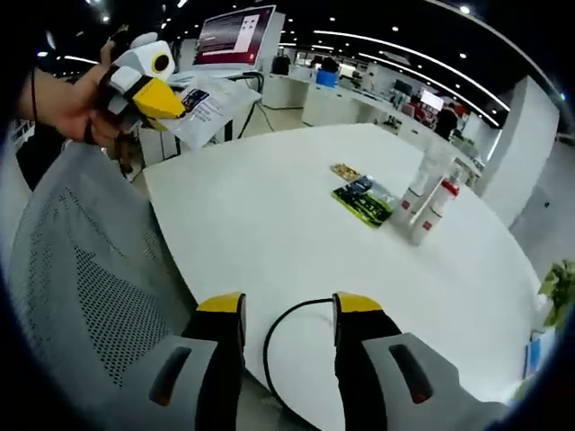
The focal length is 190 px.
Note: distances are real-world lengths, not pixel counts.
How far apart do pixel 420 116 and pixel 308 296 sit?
475.5 centimetres

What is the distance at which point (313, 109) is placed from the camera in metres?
2.764

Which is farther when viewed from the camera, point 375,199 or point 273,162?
point 273,162

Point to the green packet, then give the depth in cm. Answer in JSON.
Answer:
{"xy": [367, 199], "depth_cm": 38.7}

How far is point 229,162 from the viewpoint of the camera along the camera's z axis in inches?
16.08

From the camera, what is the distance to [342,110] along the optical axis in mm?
2455

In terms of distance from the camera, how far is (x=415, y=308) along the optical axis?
217 millimetres

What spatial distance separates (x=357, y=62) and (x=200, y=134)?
6263mm

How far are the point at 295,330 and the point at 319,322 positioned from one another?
0.102ft

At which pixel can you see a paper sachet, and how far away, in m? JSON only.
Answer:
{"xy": [214, 103], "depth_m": 0.116}

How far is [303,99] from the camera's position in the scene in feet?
11.672

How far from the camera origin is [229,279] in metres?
0.218

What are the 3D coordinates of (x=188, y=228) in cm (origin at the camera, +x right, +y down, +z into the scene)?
(-15.4, 2.5, 26.0)

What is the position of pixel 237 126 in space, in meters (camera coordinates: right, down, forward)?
(-0.599, -0.997, 1.990)

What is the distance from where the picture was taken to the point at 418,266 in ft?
0.918

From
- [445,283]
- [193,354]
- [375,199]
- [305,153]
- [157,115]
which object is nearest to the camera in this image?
[193,354]

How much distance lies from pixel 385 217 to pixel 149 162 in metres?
1.938

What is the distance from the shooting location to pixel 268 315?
19.4 centimetres

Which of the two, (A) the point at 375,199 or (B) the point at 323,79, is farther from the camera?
(B) the point at 323,79
